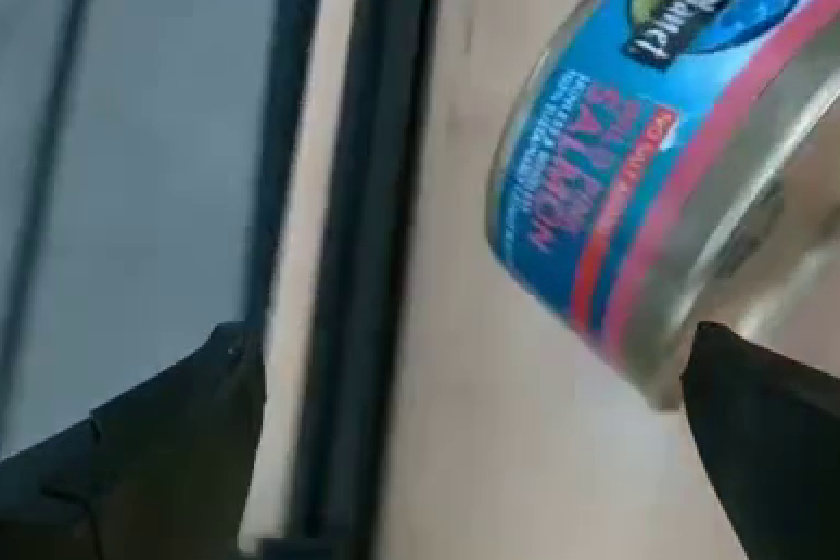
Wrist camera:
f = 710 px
Q1. Break down the path from the hand to the tin at pixel (710, 170) into its three gripper-frame parts.
[A] 3 cm left / 3 cm down / 0 cm forward [B] 3 cm right / 3 cm down / 0 cm forward [C] 3 cm right / 3 cm up / 0 cm forward [D] 3 cm left / 3 cm up / 0 cm forward
A1. [C]

